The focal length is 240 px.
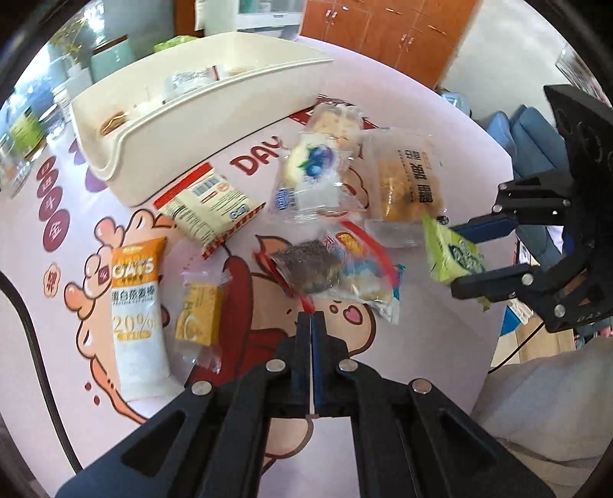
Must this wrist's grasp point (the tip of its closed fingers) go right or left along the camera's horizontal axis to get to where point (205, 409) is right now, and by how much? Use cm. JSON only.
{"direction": "left", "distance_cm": 2.9}

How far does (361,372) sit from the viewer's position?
0.074 meters

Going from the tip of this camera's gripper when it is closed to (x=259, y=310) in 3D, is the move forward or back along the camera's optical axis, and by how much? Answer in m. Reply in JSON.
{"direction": "forward", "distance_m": 0.046}

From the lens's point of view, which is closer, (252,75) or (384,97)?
(252,75)

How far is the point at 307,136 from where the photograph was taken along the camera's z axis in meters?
0.202

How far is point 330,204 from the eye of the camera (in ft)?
0.624

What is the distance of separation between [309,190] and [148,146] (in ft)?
0.475

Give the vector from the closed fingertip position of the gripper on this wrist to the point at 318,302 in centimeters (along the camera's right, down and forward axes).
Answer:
(1.1, 0.0, 5.5)

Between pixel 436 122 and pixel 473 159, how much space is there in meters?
0.112

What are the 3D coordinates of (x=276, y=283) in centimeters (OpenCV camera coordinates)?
(-2.3, 1.9, 18.7)

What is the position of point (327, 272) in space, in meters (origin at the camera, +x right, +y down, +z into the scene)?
(0.015, 0.009, 0.152)

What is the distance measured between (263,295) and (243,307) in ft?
0.060

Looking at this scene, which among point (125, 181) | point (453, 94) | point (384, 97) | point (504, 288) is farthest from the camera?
point (453, 94)

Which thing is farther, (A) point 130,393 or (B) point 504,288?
(A) point 130,393

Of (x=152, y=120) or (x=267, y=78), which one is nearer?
(x=152, y=120)

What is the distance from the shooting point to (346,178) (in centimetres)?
24.5

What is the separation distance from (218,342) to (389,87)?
1.900 feet

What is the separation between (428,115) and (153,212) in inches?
20.74

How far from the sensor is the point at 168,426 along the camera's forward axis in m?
0.048

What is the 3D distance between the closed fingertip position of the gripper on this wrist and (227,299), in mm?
75

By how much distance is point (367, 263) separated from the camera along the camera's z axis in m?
0.154

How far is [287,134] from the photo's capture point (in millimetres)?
266

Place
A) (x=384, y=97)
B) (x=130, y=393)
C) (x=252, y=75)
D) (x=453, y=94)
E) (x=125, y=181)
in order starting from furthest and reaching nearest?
(x=453, y=94)
(x=384, y=97)
(x=252, y=75)
(x=125, y=181)
(x=130, y=393)

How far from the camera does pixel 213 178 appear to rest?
0.205 metres

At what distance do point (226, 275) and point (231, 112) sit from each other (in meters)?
0.165

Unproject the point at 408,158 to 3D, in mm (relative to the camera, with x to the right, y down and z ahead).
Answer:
(97, -96, 192)

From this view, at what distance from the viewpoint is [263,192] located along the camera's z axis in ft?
0.728
